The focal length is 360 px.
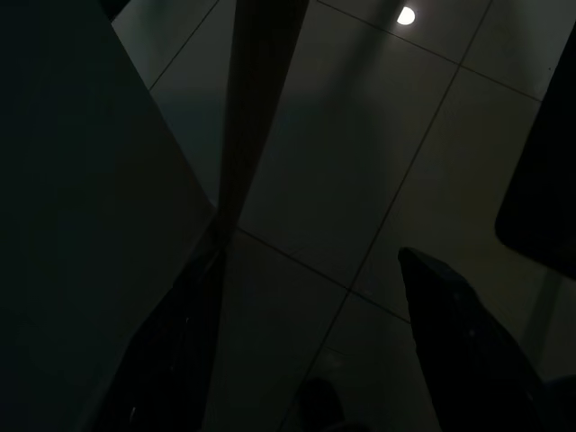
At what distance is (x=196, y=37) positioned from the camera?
2.804 feet

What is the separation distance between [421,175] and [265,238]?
1.185ft

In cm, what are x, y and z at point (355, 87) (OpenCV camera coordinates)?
(15.5, -29.5, 82.5)

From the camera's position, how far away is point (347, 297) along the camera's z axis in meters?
0.694

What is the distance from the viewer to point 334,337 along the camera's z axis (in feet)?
2.208

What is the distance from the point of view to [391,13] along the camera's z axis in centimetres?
86.1

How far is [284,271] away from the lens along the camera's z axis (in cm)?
70.5

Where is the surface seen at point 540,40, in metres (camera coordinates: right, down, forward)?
(0.598, -0.417, 0.848)

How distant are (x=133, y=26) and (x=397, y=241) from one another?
791 millimetres

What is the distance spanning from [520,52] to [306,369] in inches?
33.92

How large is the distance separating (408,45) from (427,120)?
193 mm

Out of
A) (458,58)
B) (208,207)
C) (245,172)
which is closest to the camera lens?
(245,172)

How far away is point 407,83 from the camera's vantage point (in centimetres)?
82.7

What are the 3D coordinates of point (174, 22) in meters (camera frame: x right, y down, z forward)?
(-0.276, -0.469, 0.862)

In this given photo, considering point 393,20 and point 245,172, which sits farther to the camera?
point 393,20

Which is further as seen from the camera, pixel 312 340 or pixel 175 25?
pixel 175 25

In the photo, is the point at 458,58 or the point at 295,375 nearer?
the point at 295,375

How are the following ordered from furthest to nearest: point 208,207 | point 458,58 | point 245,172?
point 458,58
point 208,207
point 245,172

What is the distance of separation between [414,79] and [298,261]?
501mm

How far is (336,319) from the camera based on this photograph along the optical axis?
0.682m

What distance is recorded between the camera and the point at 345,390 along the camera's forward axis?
64.4cm

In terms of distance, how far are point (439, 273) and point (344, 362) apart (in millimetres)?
631

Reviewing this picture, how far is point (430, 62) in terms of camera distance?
0.836 m
